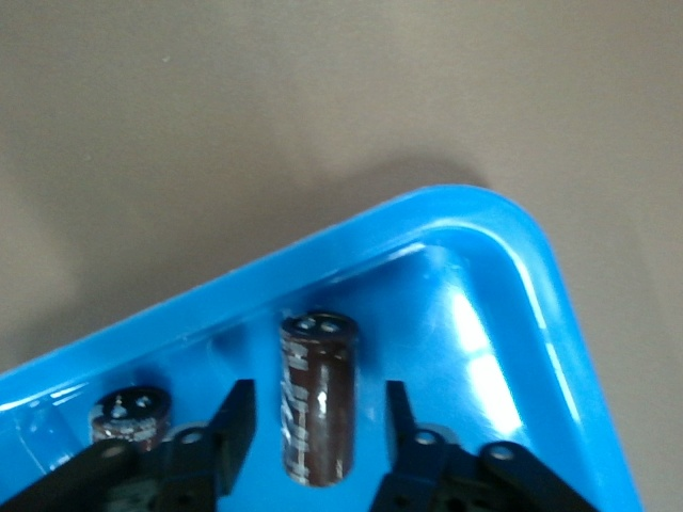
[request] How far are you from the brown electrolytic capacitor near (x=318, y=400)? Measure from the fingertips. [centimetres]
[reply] 1.7 cm.
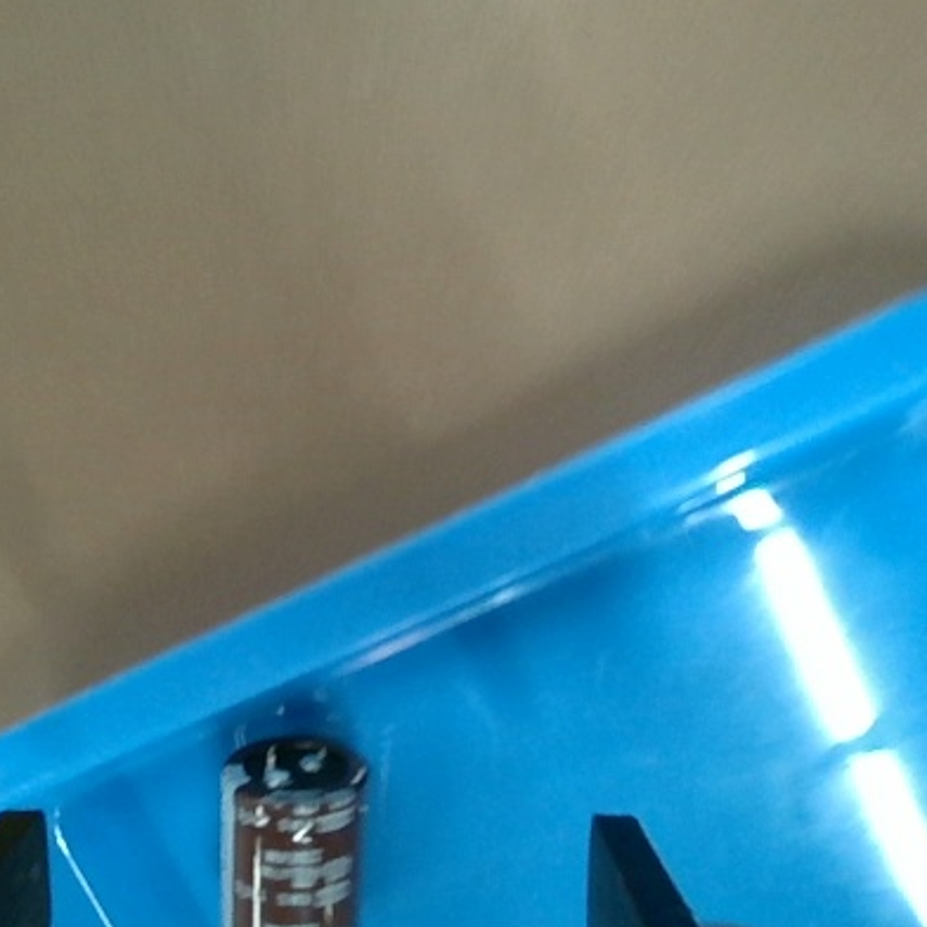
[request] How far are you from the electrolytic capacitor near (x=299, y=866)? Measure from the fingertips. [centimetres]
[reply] 2.0 cm.
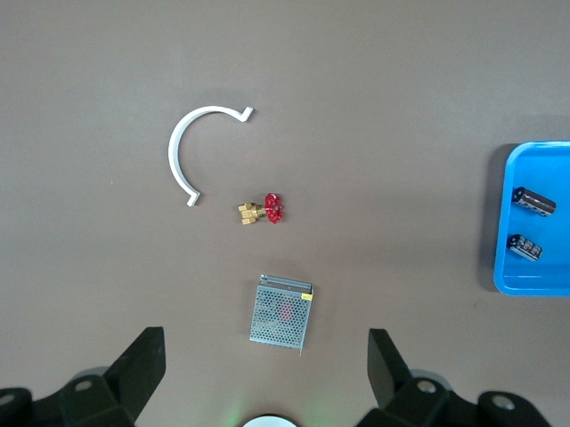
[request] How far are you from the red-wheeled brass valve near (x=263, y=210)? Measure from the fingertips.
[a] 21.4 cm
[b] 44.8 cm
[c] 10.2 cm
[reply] b
